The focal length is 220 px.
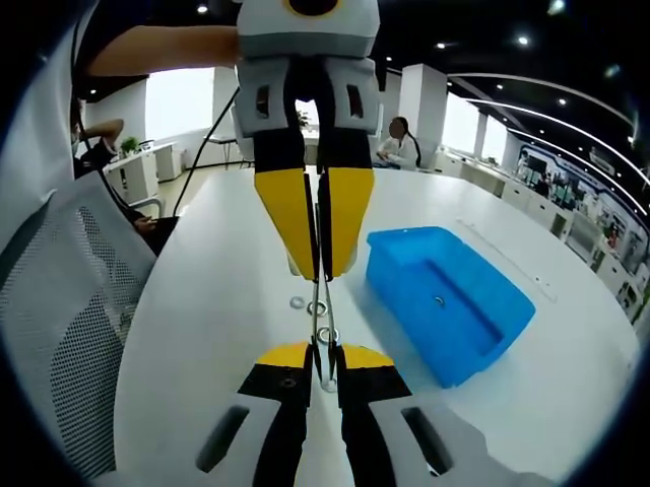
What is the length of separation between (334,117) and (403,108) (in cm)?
470.9

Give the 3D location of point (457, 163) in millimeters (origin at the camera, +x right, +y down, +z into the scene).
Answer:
(1894, -1225, 2518)

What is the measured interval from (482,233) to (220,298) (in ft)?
1.62

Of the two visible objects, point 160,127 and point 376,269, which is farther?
point 160,127

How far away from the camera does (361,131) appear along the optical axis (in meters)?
0.09

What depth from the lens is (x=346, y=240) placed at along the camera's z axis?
89mm

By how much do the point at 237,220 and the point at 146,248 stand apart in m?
0.16

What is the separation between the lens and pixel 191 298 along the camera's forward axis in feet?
0.62

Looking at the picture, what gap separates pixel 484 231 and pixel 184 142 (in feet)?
15.96

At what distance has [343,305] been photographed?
20.4cm

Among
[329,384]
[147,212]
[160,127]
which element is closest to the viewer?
[329,384]

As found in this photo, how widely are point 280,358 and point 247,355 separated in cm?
8.3

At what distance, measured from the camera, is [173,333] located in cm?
14.8

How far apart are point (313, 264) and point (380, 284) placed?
0.463 feet

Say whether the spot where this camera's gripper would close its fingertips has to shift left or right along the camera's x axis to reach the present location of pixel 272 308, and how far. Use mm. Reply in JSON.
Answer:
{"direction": "left", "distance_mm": 55}

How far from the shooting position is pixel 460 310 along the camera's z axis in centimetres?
19.9

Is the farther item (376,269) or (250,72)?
(376,269)

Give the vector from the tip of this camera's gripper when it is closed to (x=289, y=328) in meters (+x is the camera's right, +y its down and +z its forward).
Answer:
(-0.036, 0.008, 0.051)

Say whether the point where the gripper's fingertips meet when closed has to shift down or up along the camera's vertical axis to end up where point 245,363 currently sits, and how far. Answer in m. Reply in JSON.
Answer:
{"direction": "down", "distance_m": 0.028}

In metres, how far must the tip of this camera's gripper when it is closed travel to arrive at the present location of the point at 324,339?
0.05

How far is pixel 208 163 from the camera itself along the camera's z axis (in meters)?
3.72

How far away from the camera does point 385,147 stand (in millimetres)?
2066

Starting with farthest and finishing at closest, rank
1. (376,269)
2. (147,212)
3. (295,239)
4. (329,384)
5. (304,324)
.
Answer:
(147,212) > (376,269) > (304,324) > (329,384) > (295,239)

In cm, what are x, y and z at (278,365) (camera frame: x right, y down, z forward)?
(-2.0, 5.0, 8.0)

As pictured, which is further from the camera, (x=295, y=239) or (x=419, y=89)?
(x=419, y=89)

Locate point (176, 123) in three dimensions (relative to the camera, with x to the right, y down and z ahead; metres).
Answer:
(-3.044, -2.537, 2.993)

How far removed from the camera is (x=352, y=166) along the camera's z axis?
0.291 ft
